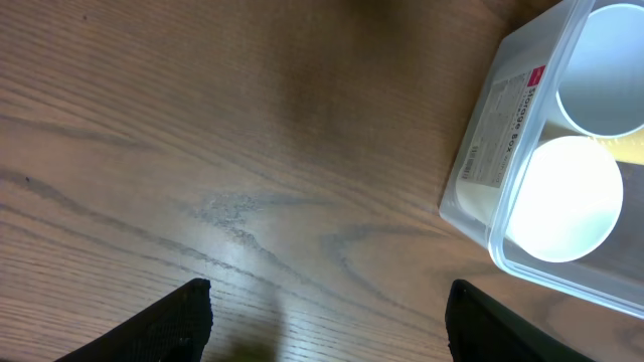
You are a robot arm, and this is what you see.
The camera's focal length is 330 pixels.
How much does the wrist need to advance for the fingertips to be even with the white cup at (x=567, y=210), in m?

0.10 m

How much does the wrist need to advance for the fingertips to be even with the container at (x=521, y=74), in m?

0.15 m

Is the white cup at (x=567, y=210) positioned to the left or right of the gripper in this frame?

right

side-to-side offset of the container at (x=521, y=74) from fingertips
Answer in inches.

5 in right

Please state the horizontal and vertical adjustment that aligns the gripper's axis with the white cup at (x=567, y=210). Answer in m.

0.15 m right, then 0.03 m down

